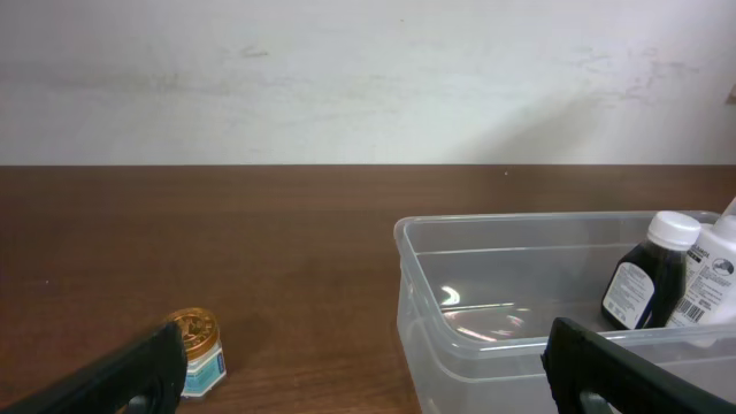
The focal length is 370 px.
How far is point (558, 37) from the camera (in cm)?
60.3
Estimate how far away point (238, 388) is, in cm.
26.6
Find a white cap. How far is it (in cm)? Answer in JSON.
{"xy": [673, 234], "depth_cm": 28.6}
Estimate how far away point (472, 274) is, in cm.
32.7
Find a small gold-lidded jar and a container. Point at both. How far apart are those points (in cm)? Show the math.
Small gold-lidded jar: at (196, 320), depth: about 24.9 cm
Container: at (504, 271), depth: about 33.2 cm
Gap in the image plane: about 23.7 cm
Depth gap = 33.2 - 24.9 = 8.3 cm
Straight-line distance = sqrt(gap in the image plane^2 + depth gap^2) = sqrt(23.7^2 + 8.3^2) = 25.1 cm
